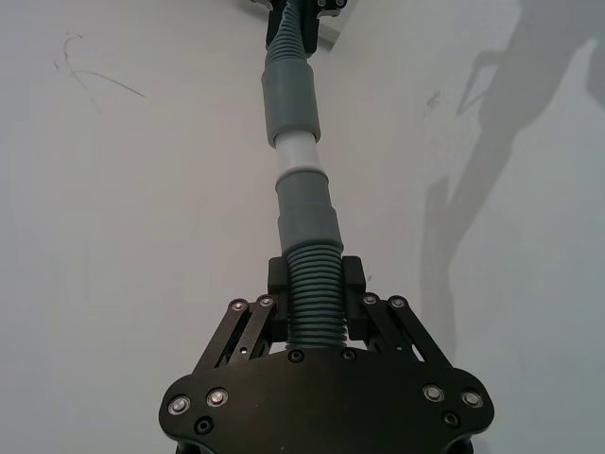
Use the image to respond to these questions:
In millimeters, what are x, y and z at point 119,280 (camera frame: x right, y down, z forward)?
(-189, 54, 385)

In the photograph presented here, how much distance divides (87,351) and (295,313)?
0.924ft

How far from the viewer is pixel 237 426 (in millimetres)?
90

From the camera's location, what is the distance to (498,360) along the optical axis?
0.204 metres

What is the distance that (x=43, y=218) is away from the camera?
383 mm

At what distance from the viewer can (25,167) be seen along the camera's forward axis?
1.298ft

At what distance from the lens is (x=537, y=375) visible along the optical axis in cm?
18.4

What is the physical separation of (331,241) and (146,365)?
28.8cm

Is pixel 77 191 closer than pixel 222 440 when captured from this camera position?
No

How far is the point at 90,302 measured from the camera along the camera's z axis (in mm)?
361

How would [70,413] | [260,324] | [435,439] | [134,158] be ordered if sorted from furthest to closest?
1. [134,158]
2. [70,413]
3. [260,324]
4. [435,439]

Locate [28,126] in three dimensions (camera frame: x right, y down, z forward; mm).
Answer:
(-305, -115, 412)

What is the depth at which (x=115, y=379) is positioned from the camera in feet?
1.111

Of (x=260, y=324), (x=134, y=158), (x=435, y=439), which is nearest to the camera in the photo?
(x=435, y=439)

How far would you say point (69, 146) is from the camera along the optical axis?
1.378 feet

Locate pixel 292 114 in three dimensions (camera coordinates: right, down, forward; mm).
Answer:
(-4, -55, 179)

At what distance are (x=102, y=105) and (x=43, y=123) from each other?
0.067m

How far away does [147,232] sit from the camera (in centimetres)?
41.8

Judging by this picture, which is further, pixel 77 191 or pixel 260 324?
pixel 77 191

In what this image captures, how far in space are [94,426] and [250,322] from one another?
0.275 metres

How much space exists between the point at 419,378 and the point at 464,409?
0.013 m

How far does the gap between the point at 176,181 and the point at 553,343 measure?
39.6cm

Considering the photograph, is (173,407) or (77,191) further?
(77,191)
